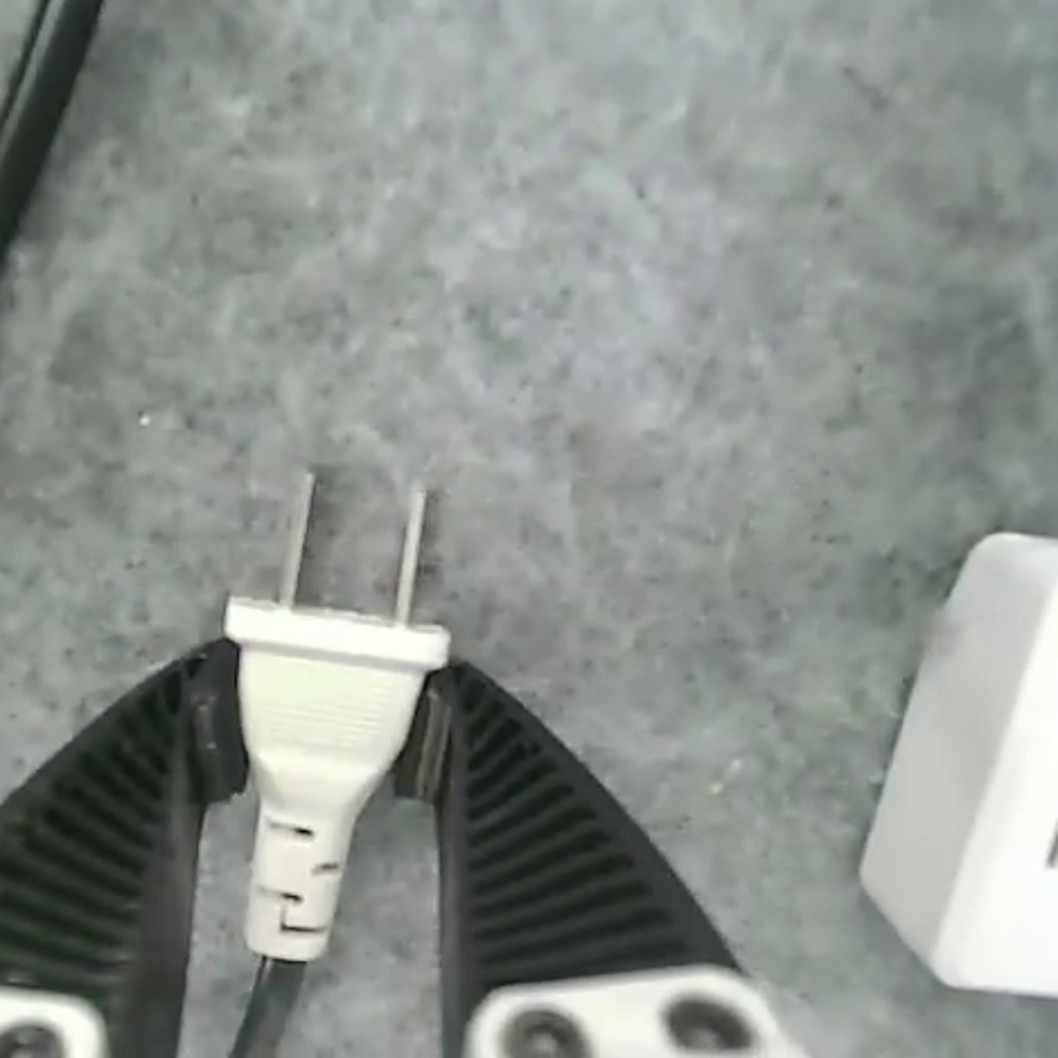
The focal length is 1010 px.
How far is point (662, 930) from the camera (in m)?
0.08
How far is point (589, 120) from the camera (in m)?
0.10
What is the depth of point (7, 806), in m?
0.09
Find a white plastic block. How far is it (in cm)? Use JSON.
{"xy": [982, 765], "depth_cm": 11.0}
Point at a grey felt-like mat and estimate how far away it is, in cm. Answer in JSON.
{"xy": [723, 247], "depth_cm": 10.3}
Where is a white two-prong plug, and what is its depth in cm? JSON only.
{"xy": [319, 745], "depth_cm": 11.2}
